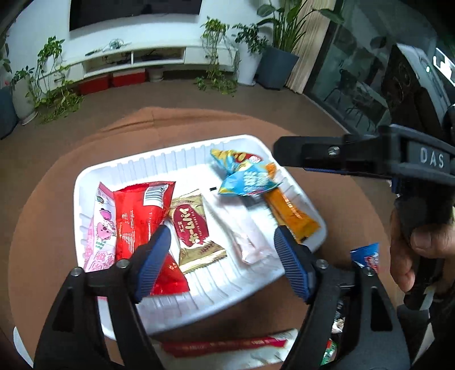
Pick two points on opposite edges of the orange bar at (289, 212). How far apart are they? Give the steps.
True size: about 3.2 cm
Opposite edges: (279, 223), (296, 206)
Apparent size = sqrt((296 - 279)^2 + (223 - 206)^2) = 24 px
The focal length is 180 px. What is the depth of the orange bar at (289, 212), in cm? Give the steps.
Depth = focal length * true size / apparent size = 180 * 3.2 / 24 = 24.0 cm
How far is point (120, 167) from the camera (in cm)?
19.2
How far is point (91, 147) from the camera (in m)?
0.228
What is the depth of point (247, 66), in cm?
153.2
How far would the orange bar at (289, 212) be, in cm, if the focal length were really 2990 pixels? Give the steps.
Depth = focal length * true size / apparent size = 2990 * 3.2 / 24 = 398.7 cm
